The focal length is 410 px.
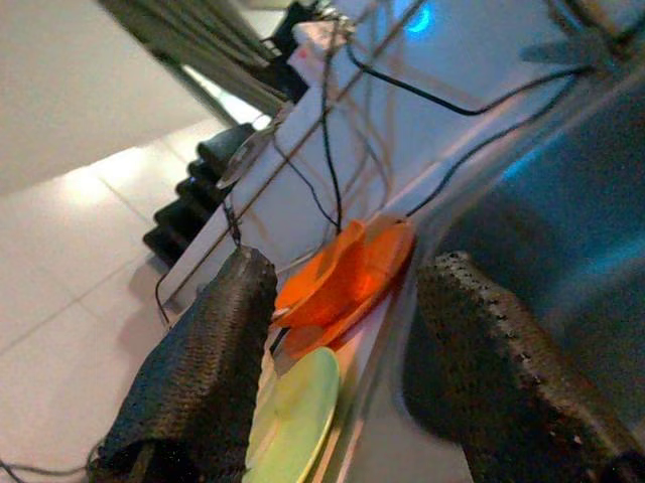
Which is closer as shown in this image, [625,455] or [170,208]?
[625,455]

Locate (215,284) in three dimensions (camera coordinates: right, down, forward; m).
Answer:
(-0.021, 0.010, 0.080)

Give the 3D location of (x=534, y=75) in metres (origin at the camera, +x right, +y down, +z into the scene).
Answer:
(0.244, -0.184, 0.459)

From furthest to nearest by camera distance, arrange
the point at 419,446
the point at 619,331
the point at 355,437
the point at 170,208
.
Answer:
the point at 170,208 → the point at 619,331 → the point at 355,437 → the point at 419,446

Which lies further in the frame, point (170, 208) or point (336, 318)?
point (170, 208)

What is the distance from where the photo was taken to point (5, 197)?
86.7cm

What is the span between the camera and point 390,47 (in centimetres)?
50.9

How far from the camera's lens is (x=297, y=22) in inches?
22.39

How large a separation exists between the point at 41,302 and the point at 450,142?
82.1cm

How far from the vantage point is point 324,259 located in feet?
1.929

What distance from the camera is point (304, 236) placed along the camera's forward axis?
0.688 m

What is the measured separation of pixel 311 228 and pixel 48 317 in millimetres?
566

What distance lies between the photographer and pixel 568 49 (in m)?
0.387

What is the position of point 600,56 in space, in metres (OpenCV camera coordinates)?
(0.267, -0.172, 0.384)

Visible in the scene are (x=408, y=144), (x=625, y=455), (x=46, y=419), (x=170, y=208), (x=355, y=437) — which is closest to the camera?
(x=625, y=455)

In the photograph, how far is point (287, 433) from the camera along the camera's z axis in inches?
13.69

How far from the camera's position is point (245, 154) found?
60.4 centimetres

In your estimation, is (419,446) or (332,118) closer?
(419,446)

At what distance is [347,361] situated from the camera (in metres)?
0.384

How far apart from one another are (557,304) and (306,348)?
0.934 ft

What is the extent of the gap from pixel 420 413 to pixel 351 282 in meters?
0.230

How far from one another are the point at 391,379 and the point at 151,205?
918 mm

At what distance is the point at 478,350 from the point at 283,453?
299mm
